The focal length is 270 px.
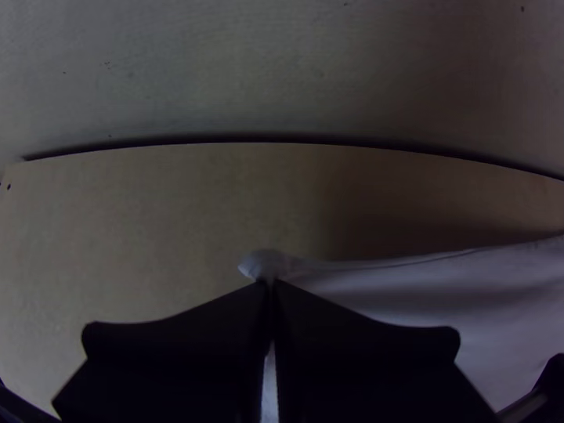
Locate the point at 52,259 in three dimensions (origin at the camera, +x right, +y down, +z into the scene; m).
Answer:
(-0.188, 0.039, 0.160)

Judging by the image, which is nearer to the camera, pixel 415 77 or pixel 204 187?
pixel 415 77

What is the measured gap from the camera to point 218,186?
184mm

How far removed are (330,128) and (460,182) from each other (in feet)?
0.419

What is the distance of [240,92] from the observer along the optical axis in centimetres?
16.8

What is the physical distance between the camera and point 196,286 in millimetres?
163

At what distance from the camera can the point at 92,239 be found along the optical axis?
6.58 inches

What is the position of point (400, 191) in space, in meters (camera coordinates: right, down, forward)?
(0.091, -0.015, 0.194)

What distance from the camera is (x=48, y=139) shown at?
7.39 inches

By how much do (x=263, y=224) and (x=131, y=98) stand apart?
0.133 m

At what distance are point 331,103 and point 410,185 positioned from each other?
0.088m

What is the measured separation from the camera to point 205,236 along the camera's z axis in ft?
0.570

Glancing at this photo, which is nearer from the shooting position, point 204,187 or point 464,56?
point 464,56

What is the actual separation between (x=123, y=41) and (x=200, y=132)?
10.6 centimetres

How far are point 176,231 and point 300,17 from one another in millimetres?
152

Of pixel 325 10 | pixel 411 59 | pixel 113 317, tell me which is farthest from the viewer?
pixel 113 317

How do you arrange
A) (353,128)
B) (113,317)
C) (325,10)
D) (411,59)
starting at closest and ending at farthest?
(325,10)
(411,59)
(113,317)
(353,128)

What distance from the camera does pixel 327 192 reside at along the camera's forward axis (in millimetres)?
189

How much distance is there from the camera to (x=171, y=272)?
0.164 meters

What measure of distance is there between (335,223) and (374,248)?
0.108 feet

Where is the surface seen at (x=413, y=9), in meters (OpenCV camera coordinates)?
(0.069, -0.104, 0.097)

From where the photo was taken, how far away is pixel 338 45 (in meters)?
0.129
